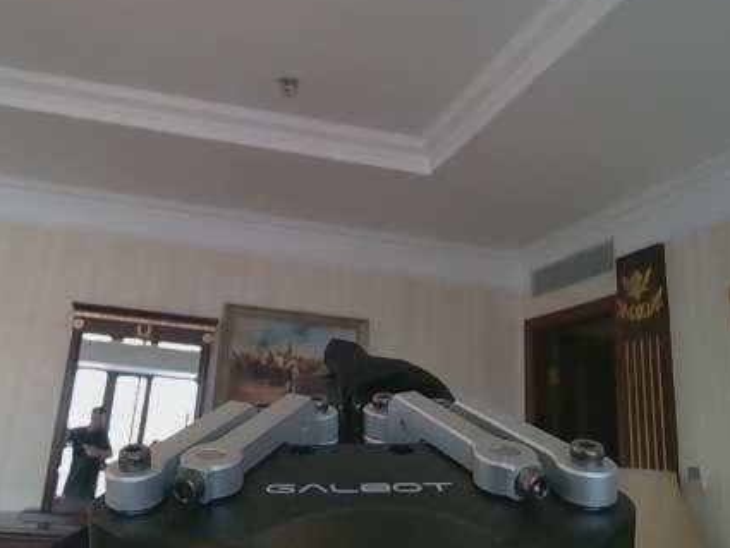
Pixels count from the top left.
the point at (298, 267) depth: 148.6 inches
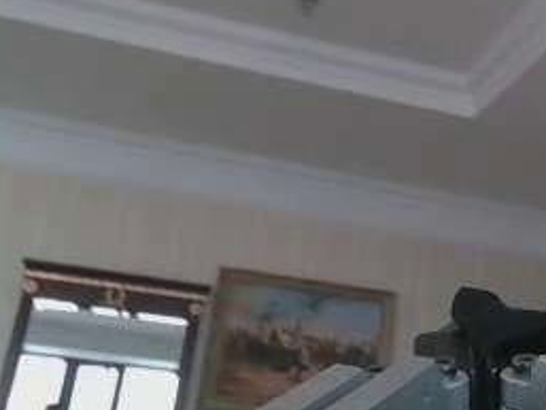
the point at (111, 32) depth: 113.6 inches
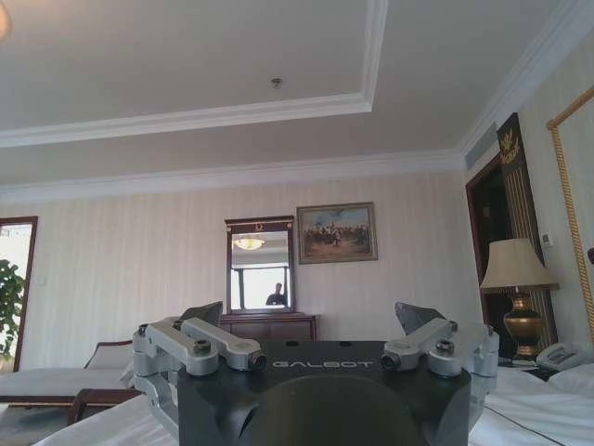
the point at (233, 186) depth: 159.5 inches
